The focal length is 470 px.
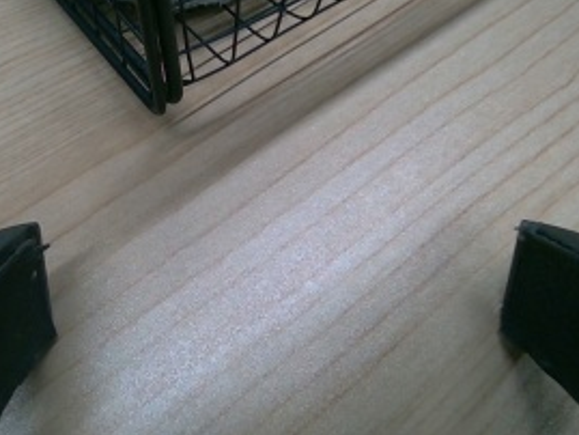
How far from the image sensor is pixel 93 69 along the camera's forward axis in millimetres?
124

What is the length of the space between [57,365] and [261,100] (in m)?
0.08

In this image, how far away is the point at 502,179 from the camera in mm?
122

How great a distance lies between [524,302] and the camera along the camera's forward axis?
0.09 m

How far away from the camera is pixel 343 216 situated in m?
0.11

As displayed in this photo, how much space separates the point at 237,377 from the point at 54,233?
0.174 ft

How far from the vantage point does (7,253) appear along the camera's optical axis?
68mm

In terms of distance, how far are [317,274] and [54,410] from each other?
0.06 metres

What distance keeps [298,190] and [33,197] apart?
6.4cm

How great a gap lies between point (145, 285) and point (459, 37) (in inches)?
4.45

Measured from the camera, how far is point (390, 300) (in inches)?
4.16

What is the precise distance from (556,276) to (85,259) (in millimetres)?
91

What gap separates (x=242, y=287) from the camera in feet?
0.34

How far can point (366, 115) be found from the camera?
12.7 cm

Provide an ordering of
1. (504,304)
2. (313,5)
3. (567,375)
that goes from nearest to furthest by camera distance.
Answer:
(567,375) → (504,304) → (313,5)

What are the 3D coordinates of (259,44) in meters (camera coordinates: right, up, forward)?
(-0.009, 0.050, 0.134)

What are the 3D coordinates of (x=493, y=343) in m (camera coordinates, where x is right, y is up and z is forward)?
(0.042, -0.026, 0.104)

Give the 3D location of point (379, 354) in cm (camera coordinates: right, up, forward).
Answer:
(1.8, -2.8, 10.0)

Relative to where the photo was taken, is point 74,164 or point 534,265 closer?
point 534,265

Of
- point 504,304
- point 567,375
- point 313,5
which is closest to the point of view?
point 567,375

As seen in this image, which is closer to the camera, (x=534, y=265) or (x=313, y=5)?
(x=534, y=265)

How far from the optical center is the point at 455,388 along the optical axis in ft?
0.33

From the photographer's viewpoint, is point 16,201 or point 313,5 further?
point 313,5
